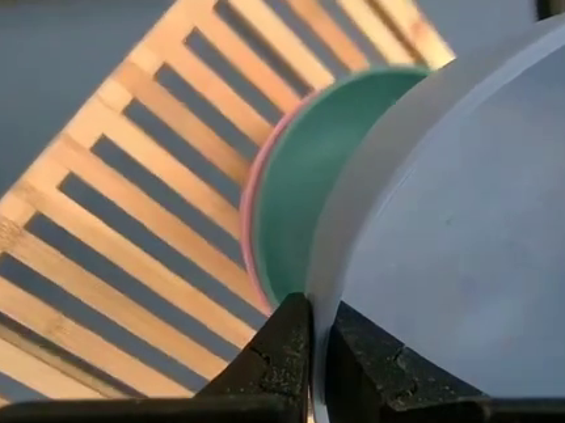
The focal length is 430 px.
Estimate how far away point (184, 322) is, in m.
0.26
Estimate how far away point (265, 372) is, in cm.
6.5
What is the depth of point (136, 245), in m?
0.24
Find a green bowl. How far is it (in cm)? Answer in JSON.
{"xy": [327, 130], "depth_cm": 20.1}
